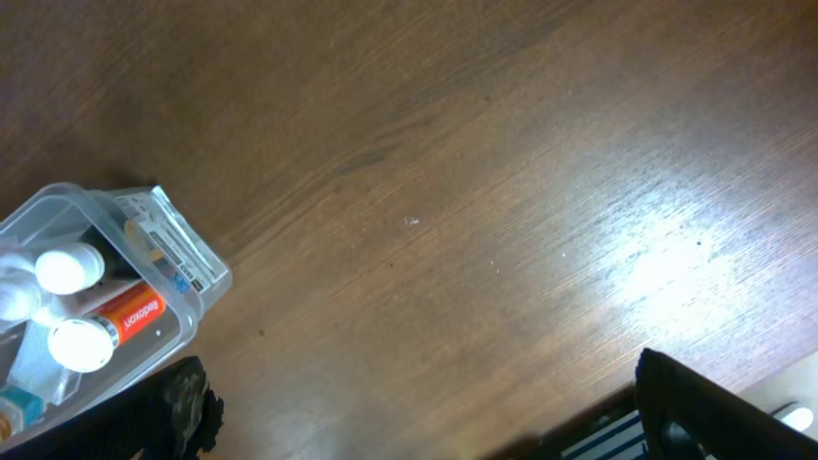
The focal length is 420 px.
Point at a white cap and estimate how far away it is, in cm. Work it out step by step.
Pixel: (69, 267)
Endpoints: (61, 245), (78, 290)
Apparent span = √((78 − 61)² + (290 − 245)²) = 48 px
Physical span ≈ 3.0 cm
Distance from the camera = focal length × physical span / apparent span = 420 × 3.0 / 48 = 26.2 cm
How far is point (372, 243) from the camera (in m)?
0.366
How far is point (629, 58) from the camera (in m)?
0.326
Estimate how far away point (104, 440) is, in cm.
6.2
